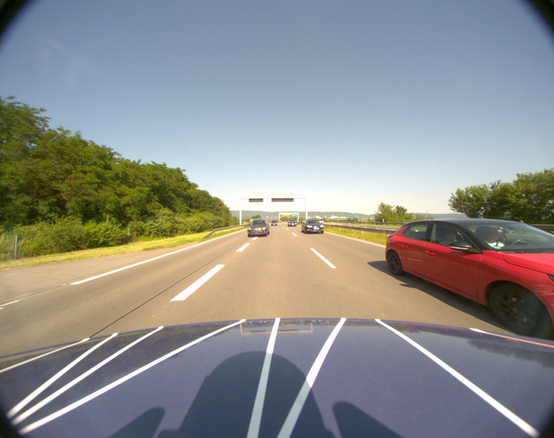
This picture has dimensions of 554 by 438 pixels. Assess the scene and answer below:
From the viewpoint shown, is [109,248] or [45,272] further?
[109,248]

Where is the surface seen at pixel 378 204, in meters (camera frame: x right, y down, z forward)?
(24.53, -4.03, 47.61)

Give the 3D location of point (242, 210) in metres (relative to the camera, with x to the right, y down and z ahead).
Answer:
(-8.34, -2.58, 45.27)

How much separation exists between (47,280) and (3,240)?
1160cm

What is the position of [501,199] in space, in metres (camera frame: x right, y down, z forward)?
(23.79, -2.27, 20.69)

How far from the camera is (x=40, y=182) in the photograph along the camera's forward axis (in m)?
17.0

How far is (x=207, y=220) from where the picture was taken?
3642 cm

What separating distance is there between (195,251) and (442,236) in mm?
10867

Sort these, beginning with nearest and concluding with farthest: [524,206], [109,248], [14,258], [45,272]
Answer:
[45,272] < [14,258] < [109,248] < [524,206]

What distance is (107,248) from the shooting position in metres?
16.3

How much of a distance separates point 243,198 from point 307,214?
1532 centimetres

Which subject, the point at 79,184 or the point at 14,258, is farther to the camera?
the point at 79,184

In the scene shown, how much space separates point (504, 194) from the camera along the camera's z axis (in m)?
20.5

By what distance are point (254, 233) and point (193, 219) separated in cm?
1922

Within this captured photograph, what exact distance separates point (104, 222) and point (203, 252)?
16.5 metres

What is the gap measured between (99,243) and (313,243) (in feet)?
59.2

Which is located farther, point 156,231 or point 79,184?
point 156,231

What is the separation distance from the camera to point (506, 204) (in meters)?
20.4

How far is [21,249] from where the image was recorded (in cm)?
1276

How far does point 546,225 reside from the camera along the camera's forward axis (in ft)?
56.3

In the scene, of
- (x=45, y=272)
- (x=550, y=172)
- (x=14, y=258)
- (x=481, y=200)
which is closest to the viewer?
(x=45, y=272)

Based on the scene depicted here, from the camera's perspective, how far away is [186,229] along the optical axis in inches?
1187

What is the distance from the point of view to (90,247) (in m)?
16.7
